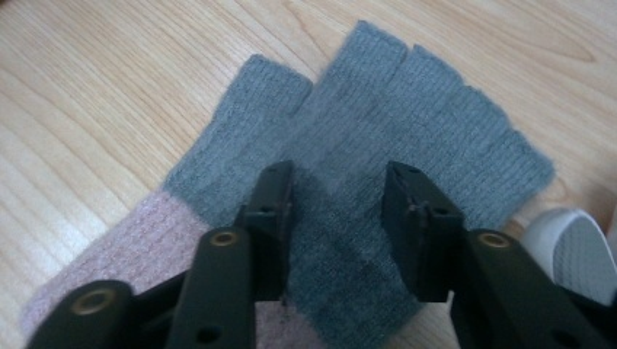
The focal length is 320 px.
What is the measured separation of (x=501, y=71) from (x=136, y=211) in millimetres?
156

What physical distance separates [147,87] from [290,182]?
0.269 feet

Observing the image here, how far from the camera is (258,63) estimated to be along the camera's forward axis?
13.1 centimetres

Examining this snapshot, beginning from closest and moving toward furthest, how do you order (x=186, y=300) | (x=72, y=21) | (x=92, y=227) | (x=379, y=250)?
(x=186, y=300), (x=379, y=250), (x=92, y=227), (x=72, y=21)

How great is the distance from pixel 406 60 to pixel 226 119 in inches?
2.72

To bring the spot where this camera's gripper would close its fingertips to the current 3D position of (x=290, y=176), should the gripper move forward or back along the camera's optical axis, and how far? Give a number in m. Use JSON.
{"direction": "back", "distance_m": 0.022}

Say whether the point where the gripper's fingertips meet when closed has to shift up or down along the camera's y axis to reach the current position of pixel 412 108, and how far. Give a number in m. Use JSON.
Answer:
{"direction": "up", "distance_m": 0.030}

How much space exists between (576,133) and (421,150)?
0.244 ft

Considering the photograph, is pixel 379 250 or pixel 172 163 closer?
pixel 379 250

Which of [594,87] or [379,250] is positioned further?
[594,87]

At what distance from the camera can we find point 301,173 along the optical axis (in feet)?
0.33

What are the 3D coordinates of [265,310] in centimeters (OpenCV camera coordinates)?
(-1.2, 3.8, 8.8)

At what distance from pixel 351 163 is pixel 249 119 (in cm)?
3.8

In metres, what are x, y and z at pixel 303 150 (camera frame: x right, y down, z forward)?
(-0.001, -0.008, 0.102)

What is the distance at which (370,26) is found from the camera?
0.14 meters

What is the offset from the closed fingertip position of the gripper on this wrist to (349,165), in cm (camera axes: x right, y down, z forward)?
(0.4, -1.1, -1.2)

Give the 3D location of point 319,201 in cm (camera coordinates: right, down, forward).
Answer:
(0.4, 0.8, 9.7)

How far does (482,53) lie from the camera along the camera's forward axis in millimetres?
135

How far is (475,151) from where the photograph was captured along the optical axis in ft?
0.33

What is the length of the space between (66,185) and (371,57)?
123 mm

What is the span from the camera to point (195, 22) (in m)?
0.14

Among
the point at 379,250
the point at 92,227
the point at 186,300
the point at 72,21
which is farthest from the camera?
the point at 72,21

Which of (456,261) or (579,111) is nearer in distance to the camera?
(456,261)

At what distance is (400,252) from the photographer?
8.0 centimetres

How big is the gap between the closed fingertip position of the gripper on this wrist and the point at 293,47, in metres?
0.07

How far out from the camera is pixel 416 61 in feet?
0.37

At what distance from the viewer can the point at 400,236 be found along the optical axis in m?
0.08
